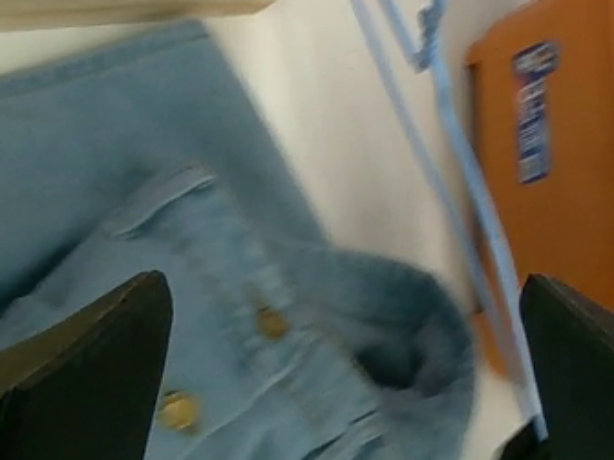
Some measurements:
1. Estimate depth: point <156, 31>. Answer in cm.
around 41.1 centimetres
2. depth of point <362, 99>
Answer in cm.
around 54.7 centimetres
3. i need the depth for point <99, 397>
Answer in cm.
around 11.3 centimetres
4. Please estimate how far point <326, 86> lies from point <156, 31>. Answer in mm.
around 152 millimetres
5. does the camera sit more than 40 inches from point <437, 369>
no
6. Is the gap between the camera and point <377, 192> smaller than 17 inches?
no
